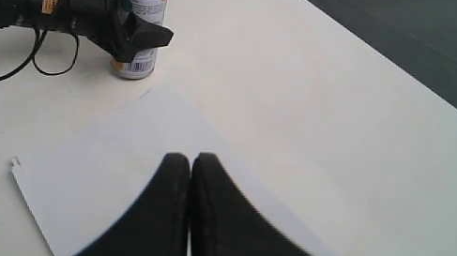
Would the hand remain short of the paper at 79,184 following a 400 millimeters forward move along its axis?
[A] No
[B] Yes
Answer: [A] No
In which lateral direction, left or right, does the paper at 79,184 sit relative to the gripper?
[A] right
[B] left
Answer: [B] left
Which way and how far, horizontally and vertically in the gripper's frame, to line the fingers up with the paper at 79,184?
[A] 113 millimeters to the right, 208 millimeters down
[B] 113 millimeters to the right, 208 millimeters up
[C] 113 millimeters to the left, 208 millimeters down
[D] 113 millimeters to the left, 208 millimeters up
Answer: [C] 113 millimeters to the left, 208 millimeters down
